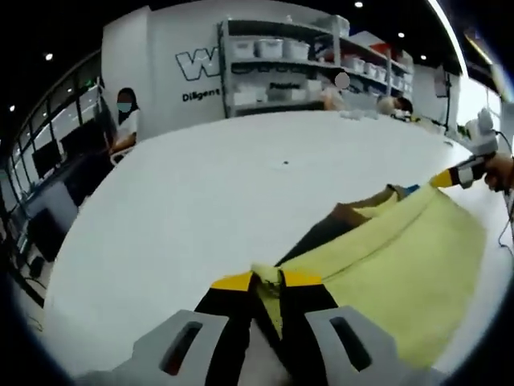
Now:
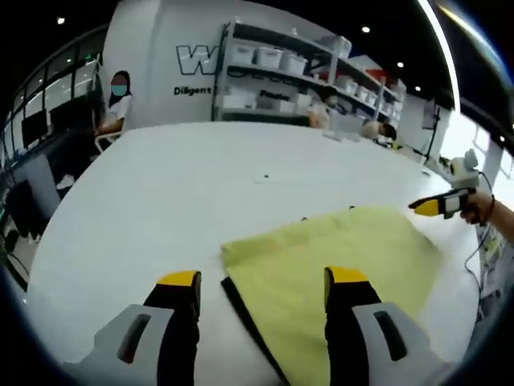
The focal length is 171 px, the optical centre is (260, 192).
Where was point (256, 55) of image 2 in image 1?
[257, 48]
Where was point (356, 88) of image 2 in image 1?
[364, 65]
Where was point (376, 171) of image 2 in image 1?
[400, 146]
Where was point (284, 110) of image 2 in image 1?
[297, 98]
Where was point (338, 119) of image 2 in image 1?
[352, 99]
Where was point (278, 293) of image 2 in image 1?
hidden
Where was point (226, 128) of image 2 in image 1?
[238, 123]
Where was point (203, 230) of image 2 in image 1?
[217, 233]
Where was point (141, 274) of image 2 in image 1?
[150, 288]
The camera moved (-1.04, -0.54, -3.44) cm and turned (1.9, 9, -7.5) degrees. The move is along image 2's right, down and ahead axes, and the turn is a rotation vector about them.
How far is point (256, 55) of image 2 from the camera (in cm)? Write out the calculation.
In image 1: (257, 48)
Lens distortion: too large to triangulate
Depth by eye ≈ 155.2 cm
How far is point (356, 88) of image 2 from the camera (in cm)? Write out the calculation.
In image 1: (364, 65)
Lens distortion: too large to triangulate
Depth by eye ≈ 220.0 cm
